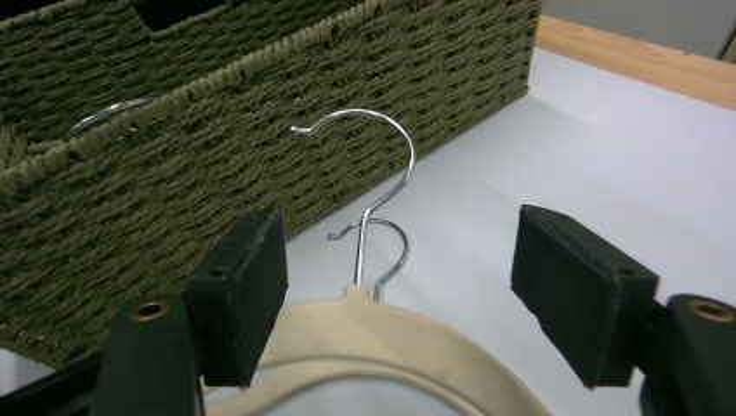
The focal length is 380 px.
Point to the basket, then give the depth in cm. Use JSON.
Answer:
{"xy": [176, 130], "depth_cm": 17.2}

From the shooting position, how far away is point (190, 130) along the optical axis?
0.176m

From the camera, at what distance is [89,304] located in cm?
19.5

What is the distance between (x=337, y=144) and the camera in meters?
0.230

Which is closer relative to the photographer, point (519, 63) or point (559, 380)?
point (559, 380)

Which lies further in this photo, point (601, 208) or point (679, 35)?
point (679, 35)

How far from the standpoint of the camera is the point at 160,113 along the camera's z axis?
164 millimetres

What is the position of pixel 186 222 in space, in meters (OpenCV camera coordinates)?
(-0.096, 0.008, 0.200)

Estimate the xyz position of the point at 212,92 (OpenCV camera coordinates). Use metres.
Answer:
(-0.070, -0.052, 0.171)

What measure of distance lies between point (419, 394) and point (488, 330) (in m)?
0.047

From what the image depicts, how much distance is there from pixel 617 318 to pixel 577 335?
0.012 metres

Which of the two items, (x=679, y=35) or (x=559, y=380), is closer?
(x=559, y=380)

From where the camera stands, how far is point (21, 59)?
315 mm

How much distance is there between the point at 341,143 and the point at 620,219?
0.171 meters

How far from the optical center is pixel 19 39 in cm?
30.9

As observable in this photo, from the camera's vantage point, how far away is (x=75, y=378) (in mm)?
62

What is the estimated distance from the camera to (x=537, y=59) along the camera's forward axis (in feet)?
1.118

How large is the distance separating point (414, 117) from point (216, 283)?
0.206 meters
